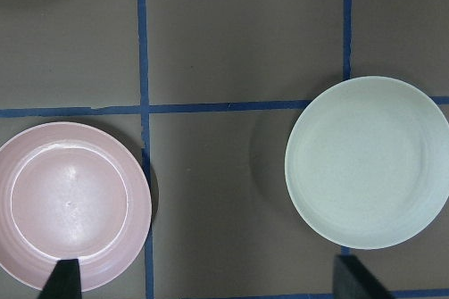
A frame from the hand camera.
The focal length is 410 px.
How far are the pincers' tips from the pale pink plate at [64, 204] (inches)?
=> 14.8 inches
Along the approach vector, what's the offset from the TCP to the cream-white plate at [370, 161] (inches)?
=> 13.4 inches
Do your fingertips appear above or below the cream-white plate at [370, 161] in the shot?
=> below
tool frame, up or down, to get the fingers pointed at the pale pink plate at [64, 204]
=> down
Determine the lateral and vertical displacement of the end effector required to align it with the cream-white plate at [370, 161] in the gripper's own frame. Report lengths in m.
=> right 0.226 meters / down 0.034 meters
